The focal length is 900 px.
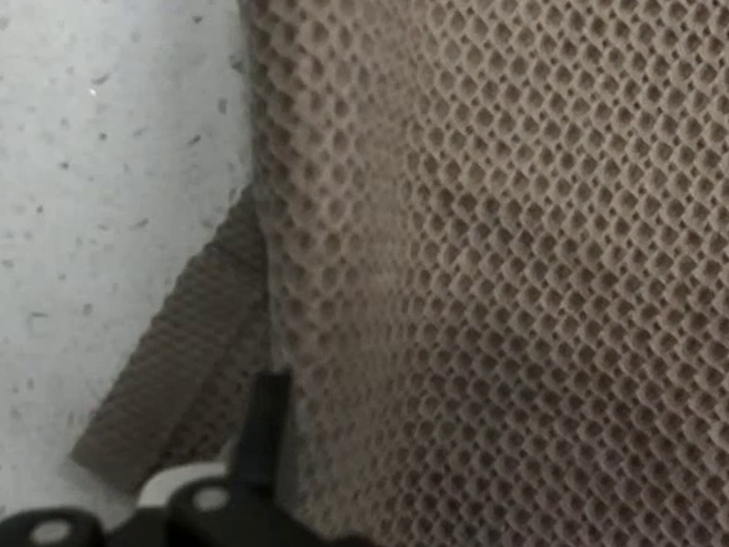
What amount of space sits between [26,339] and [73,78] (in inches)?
2.40

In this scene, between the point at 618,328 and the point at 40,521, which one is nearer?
the point at 40,521

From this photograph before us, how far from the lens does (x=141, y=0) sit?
203mm

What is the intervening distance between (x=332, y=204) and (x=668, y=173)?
3.16 inches

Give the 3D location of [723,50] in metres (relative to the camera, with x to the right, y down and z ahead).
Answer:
(0.078, -0.049, 0.199)

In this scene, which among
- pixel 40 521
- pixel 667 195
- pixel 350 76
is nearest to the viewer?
pixel 40 521

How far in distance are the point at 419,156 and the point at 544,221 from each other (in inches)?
1.26

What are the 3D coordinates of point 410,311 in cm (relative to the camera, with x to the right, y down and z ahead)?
(1.0, 0.9, 20.2)

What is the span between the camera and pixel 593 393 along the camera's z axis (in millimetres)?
204

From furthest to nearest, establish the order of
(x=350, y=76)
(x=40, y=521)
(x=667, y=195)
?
(x=667, y=195), (x=350, y=76), (x=40, y=521)

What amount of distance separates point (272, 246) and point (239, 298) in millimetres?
39

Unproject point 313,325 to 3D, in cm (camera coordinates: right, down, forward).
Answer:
(-1.0, 1.0, 17.5)

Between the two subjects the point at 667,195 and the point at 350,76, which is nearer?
the point at 350,76

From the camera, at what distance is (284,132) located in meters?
0.167

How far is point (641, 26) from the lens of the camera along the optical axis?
201 mm

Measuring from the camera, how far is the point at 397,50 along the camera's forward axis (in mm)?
183

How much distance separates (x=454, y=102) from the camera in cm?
19.9

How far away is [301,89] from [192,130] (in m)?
0.049

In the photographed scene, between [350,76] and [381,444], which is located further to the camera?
[381,444]

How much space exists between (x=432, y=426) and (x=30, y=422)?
0.095 m

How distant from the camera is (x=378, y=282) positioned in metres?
0.188

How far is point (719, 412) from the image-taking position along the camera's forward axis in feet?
0.652

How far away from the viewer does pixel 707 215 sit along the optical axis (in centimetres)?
20.0
